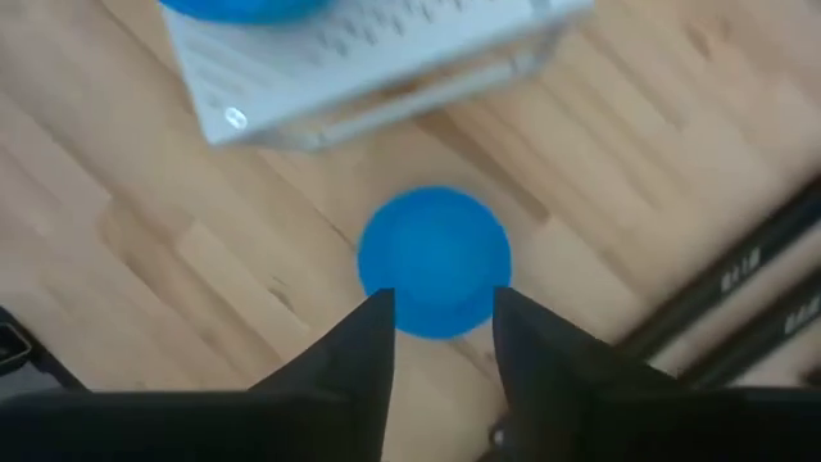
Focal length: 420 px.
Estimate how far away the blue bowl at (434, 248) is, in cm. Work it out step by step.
Physical size ≈ 12.7 cm
Edge pixels: (386, 204), (488, 319)
Size in the image = √((488 - 386)² + (319 - 204)²) = 154 px
Depth = focal length × physical size / size in the image = 420 × 12.7 / 154 = 34.6 cm
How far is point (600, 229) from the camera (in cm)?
34.2
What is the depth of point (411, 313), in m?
0.352
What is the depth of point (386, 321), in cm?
8.7
